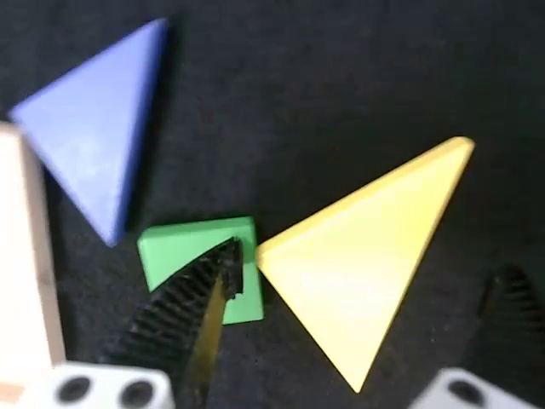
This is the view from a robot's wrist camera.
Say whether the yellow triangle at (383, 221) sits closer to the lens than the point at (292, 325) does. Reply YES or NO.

YES.

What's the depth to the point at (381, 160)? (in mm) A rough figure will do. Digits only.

109

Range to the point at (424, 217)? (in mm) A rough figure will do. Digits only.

113

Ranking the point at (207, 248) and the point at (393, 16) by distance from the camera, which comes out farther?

point at (207, 248)

